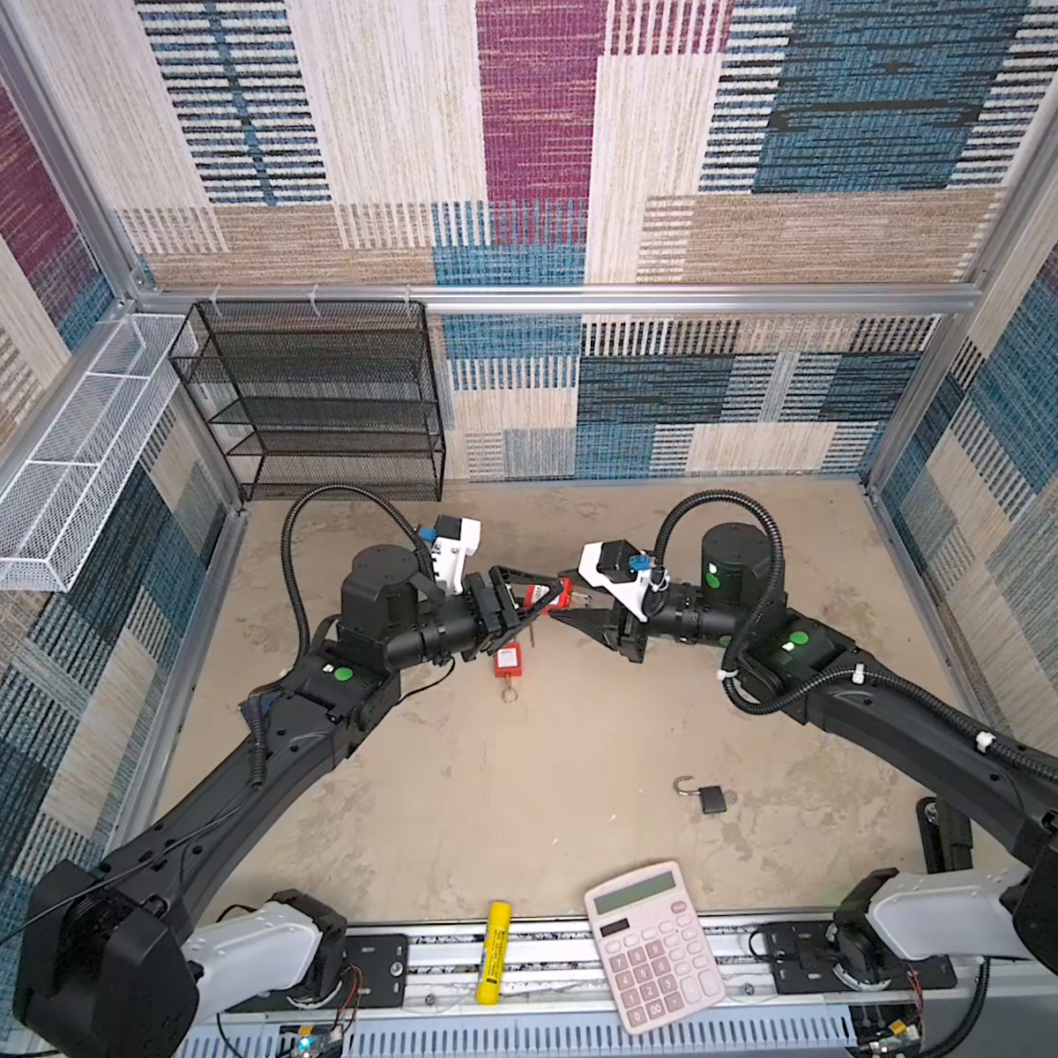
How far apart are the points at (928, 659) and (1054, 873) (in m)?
0.65
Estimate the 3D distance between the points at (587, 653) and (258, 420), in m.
0.67
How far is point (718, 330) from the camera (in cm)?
105.6
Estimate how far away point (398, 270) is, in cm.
95.3
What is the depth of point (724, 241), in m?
0.94
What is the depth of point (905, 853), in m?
0.82
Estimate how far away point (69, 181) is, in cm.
81.5
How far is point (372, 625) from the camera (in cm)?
56.9
